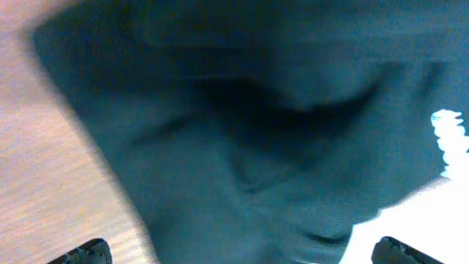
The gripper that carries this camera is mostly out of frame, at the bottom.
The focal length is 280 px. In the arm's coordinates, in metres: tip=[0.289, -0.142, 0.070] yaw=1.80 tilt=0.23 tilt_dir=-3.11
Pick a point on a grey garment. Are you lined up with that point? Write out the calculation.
Grey garment: at (254, 169)
Going straight down, the gripper lands at: (234, 181)
Offset right in the picture ≈ 0.012 m
Offset up in the picture ≈ 0.007 m
Picture right, in the arm's axes = (cos(yaw), sin(yaw)) = (cos(1.80), sin(1.80)) = (-0.227, 0.974)
Picture up, in the arm's axes = (-sin(yaw), cos(yaw)) = (-0.974, -0.227)
Move = offset right × picture right + offset up × picture up = 0.012 × (-0.227, 0.974) + 0.007 × (-0.974, -0.227) = (-0.010, 0.010) m
Target = tip + move = (0.289, -0.142) + (-0.010, 0.010) = (0.279, -0.132) m
Distance to move = √((-0.010)² + 0.010²) = 0.014 m
Lined up (within 0.02 m)? 0.014 < 0.02, so yes
